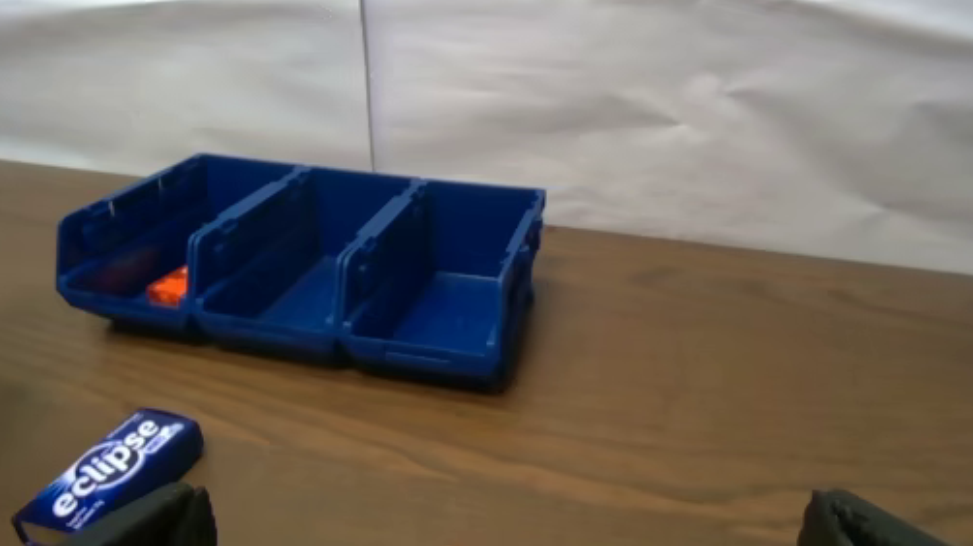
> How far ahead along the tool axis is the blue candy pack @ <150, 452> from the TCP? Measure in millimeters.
154
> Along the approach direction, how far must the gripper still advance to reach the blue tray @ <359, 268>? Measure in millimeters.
266
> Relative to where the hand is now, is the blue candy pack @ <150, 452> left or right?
left
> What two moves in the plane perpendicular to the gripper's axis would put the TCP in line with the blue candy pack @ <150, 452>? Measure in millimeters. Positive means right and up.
-177, -135
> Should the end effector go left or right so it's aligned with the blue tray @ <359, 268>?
left
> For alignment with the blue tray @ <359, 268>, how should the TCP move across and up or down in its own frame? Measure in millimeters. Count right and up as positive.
-97, -91
